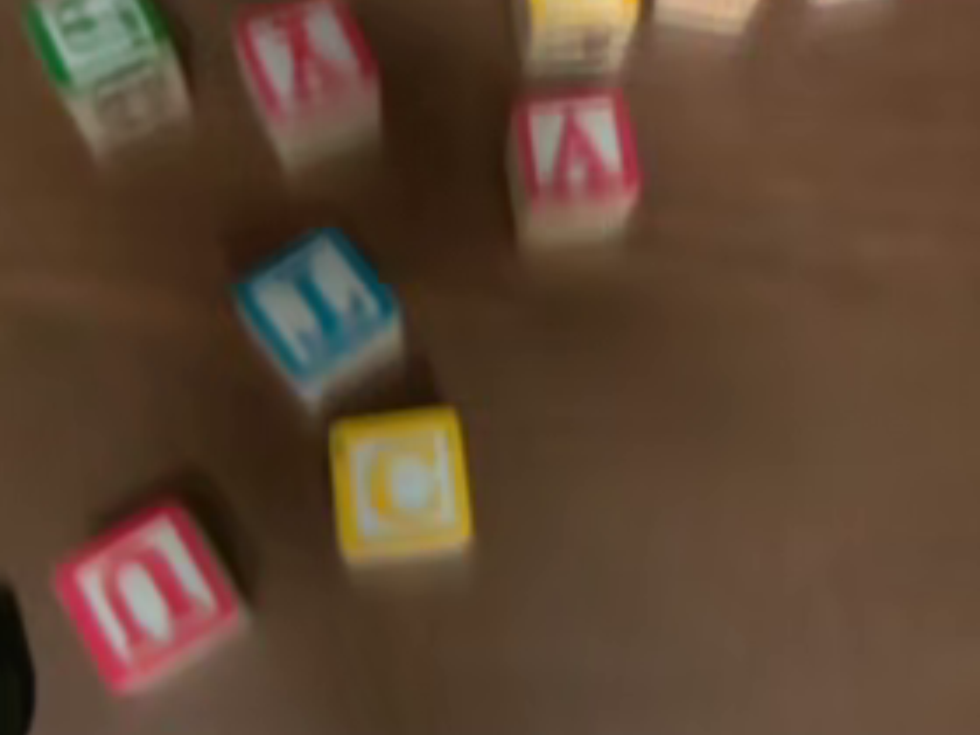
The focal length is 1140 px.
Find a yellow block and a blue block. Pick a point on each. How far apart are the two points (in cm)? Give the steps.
Yellow block: pixel (400, 481), depth: about 26.3 cm
Blue block: pixel (320, 306), depth: about 27.4 cm
Difference across the image: about 4.5 cm
Depth difference = 27.4 - 26.3 = 1.1 cm
Straight-line distance = sqrt(difference across the image^2 + depth difference^2) = sqrt(4.5^2 + 1.1^2) = 4.6 cm
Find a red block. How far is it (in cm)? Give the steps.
Pixel: (152, 586)
Edge pixels: (77, 635), (214, 559)
Size in the image = sqrt((214 - 77)^2 + (635 - 559)^2) = 157 px
True size: about 3.2 cm
Depth = focal length * true size / size in the image = 1140 * 3.2 / 157 = 23.2 cm
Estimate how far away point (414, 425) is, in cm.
26.8
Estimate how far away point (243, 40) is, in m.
0.296
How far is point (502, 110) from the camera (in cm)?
33.2
